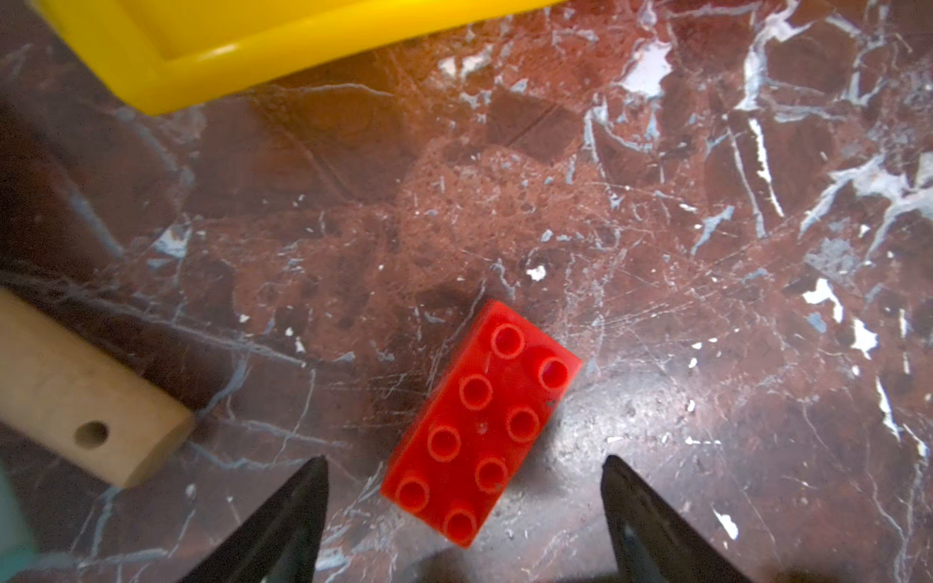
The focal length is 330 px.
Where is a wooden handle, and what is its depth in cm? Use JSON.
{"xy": [89, 405], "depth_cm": 8.8}
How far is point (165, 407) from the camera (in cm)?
9.9
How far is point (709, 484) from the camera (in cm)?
12.1
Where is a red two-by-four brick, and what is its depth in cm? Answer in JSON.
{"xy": [464, 446], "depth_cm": 9.7}
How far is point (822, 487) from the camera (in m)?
0.124
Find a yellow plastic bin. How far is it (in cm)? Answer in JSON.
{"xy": [173, 53], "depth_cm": 7.6}
